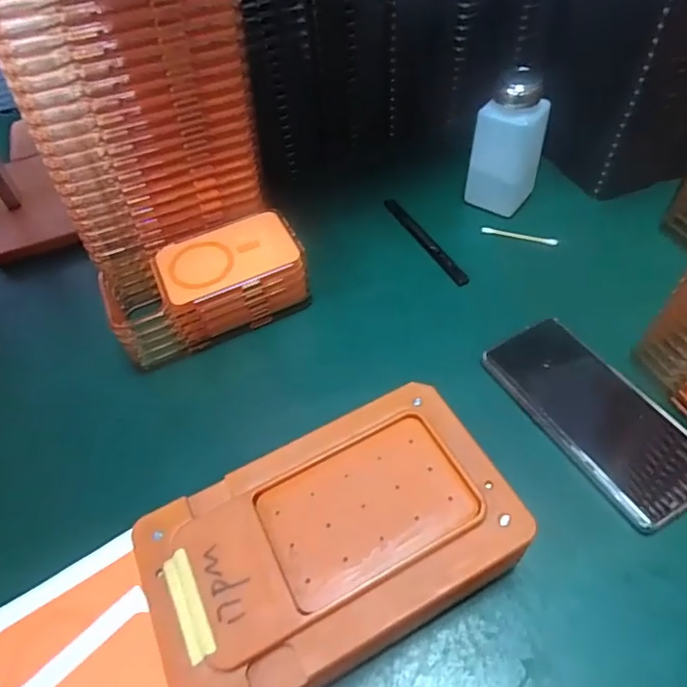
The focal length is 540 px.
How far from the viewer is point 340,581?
0.280 meters

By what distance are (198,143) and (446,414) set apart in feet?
0.946

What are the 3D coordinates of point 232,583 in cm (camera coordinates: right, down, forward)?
(-5.7, 12.2, 28.0)

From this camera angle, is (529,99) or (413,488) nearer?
(413,488)

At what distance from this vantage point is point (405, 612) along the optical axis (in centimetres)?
27.3

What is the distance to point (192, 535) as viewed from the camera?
0.300m

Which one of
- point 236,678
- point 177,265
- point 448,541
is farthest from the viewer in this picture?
point 177,265

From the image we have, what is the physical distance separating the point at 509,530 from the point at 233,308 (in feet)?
0.880

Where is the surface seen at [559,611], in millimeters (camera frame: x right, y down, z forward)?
(128, 158, 330)

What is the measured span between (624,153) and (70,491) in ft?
1.915

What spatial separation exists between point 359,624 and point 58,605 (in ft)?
0.661

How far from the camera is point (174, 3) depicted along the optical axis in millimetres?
347

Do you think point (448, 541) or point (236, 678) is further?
point (448, 541)

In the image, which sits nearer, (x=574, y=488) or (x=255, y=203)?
(x=574, y=488)

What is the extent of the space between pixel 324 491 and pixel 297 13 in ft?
1.369

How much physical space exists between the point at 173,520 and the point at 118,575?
3.09 inches

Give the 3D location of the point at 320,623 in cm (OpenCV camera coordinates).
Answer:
(-1.1, 13.7, 27.1)

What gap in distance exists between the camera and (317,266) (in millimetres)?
496

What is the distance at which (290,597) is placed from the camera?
276 mm

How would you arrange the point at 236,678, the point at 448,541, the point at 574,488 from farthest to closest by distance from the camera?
the point at 574,488 > the point at 448,541 > the point at 236,678

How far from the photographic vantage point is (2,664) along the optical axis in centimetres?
32.2

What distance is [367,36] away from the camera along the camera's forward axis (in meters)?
0.529

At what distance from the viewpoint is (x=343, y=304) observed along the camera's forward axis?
49.3 centimetres
